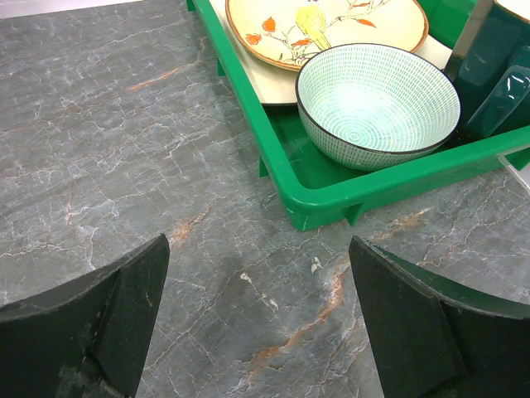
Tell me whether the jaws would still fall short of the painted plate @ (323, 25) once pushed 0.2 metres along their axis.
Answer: Yes
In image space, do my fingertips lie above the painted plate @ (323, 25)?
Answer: No
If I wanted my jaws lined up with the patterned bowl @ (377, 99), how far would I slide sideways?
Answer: 0.094 metres to the right
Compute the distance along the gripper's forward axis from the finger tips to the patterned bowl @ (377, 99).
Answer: 0.147 metres
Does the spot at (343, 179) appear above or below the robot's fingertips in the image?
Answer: Above
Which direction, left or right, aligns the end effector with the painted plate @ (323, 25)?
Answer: Right
